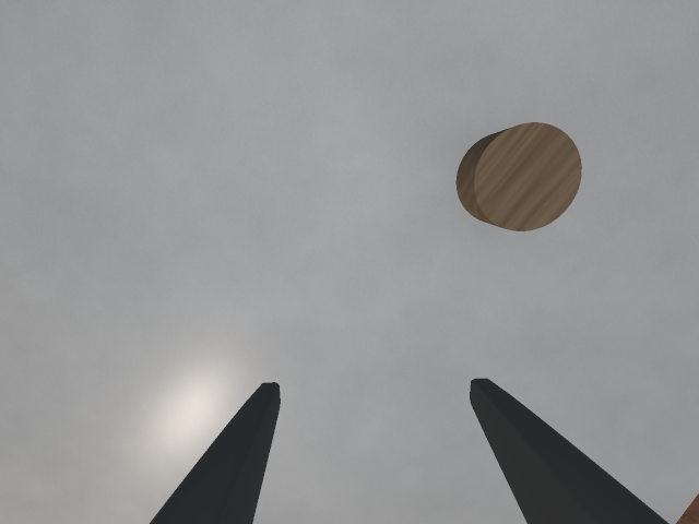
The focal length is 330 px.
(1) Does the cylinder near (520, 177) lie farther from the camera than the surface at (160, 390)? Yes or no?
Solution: no
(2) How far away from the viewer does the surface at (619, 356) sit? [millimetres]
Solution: 153
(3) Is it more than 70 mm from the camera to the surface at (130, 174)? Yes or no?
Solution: yes
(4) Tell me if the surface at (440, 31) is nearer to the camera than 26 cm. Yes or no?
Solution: yes
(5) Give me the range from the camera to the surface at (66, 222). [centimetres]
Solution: 14
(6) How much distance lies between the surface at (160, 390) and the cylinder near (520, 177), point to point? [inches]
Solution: 7
